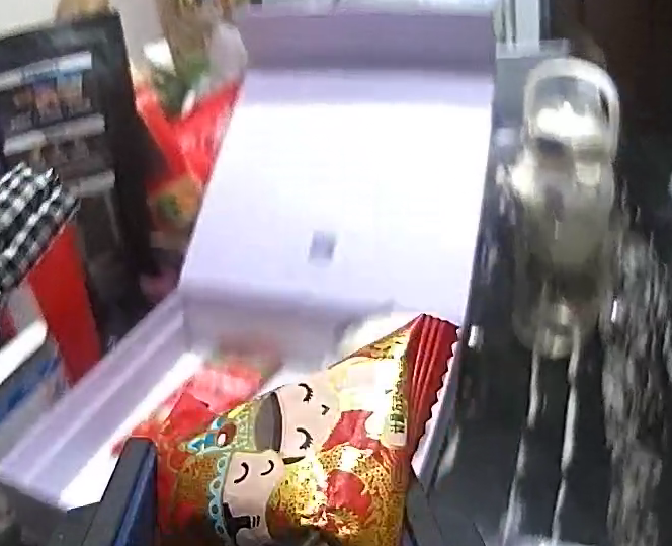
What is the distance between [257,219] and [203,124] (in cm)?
21.7

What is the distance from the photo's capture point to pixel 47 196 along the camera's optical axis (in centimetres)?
16.7

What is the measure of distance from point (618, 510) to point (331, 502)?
0.33 meters

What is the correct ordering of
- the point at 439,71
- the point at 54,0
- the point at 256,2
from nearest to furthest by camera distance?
the point at 439,71 → the point at 54,0 → the point at 256,2

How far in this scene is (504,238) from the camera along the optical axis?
2.186 ft

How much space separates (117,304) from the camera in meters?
0.54

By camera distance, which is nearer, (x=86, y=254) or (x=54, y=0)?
(x=86, y=254)

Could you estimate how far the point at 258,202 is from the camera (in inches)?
19.49

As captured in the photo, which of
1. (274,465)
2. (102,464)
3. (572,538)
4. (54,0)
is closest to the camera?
(274,465)

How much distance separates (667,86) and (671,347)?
3664mm

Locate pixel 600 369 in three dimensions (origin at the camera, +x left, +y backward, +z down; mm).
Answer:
(-214, -465, 75)

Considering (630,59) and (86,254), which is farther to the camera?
(630,59)

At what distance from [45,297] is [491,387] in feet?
1.10

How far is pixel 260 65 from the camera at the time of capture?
55.0 centimetres

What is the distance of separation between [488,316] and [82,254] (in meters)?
0.36

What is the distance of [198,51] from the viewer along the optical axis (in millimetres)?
746

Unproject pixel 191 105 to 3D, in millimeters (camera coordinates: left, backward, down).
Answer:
(166, -697, -196)

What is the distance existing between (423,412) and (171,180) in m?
0.45

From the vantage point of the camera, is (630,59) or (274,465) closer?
(274,465)

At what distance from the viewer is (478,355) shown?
491 millimetres

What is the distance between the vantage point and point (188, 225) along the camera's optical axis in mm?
521

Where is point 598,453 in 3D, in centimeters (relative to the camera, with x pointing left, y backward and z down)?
(-18.1, -38.6, 12.0)

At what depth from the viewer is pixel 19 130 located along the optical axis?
0.45 meters
